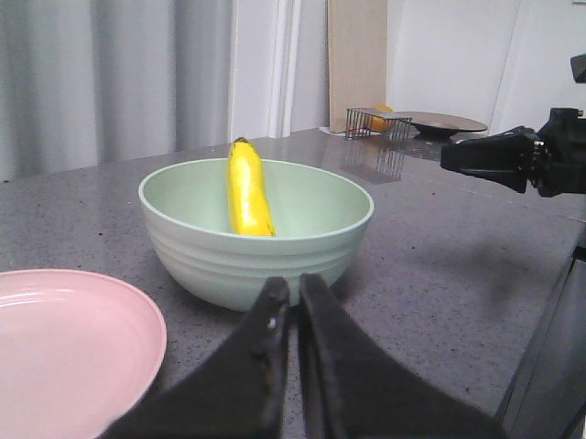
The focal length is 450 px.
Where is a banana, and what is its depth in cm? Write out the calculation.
Position in the image: (246, 188)
Edge pixels: (228, 193), (263, 185)
Apparent size = √((263 − 228)² + (193 − 185)²) = 36 px
True size ≈ 3.6 cm
Depth = focal length × true size ÷ apparent size = 450 × 3.6 ÷ 36 = 45.0 cm
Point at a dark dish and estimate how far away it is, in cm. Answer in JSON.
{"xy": [439, 122], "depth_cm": 121.0}
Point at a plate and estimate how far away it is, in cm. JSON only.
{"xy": [64, 347], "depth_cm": 30.8}
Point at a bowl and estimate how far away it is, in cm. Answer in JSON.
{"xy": [256, 255], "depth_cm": 29.8}
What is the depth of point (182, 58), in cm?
79.1
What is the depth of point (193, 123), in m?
0.85
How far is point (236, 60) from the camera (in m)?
0.88
